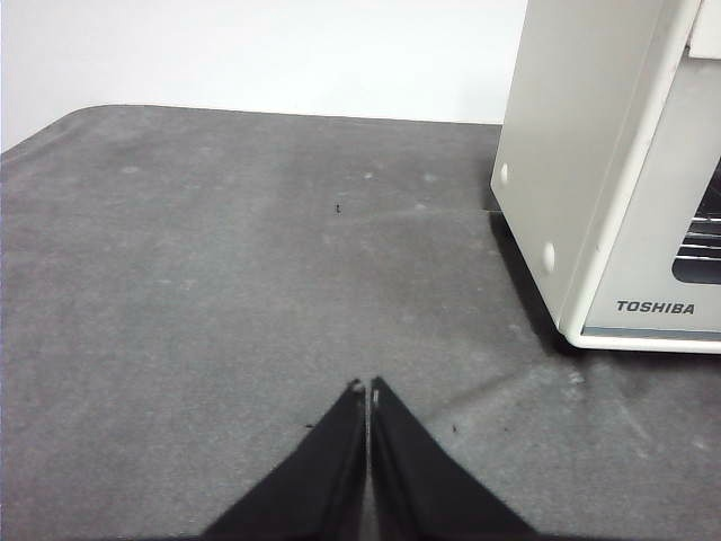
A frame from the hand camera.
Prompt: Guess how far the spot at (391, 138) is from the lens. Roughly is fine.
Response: 62 centimeters from the camera.

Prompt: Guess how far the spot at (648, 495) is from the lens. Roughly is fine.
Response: 23 centimeters from the camera.

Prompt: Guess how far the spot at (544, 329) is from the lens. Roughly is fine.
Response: 33 centimeters from the camera.

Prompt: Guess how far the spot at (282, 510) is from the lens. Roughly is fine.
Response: 7 centimeters from the camera.

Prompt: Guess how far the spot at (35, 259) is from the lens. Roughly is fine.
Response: 36 centimeters from the camera.

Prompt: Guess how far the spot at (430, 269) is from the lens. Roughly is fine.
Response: 38 centimeters from the camera.

